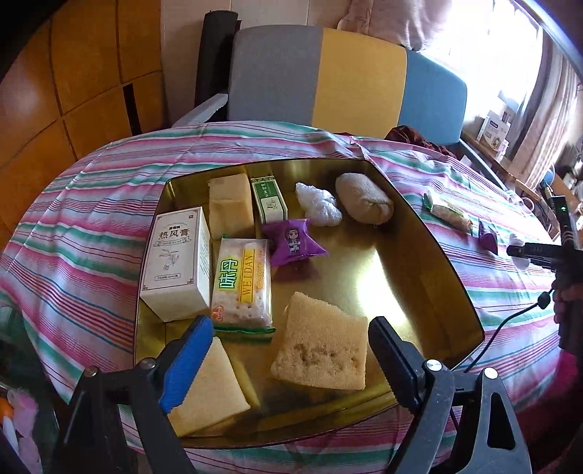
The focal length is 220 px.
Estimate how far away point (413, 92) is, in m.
0.681
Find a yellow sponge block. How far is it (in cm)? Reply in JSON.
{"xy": [230, 202], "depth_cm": 20.9}
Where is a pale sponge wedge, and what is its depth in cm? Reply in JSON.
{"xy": [210, 388], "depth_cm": 12.0}
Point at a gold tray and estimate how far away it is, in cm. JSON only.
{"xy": [427, 236], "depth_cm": 20.8}
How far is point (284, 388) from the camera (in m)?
0.160
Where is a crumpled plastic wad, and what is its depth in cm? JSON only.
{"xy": [319, 204], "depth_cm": 25.2}
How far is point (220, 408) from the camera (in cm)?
11.4
